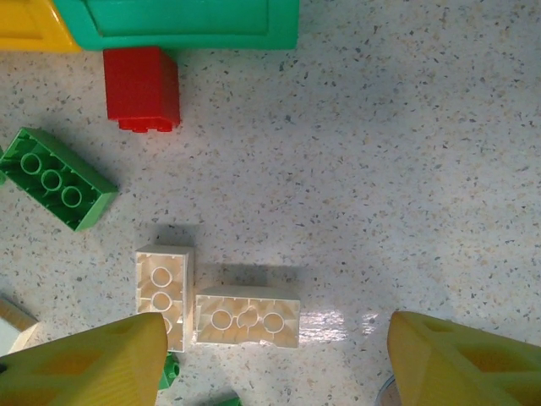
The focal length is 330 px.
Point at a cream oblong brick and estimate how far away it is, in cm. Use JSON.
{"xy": [247, 317], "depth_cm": 20.3}
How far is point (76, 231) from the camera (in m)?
0.204
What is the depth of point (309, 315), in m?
0.223
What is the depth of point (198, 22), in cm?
17.2
